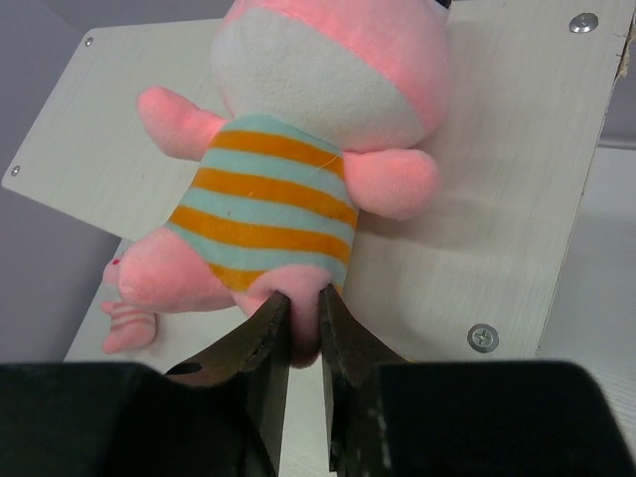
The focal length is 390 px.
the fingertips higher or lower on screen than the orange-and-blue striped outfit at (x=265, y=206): lower
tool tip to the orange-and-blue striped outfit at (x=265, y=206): 3.6 cm
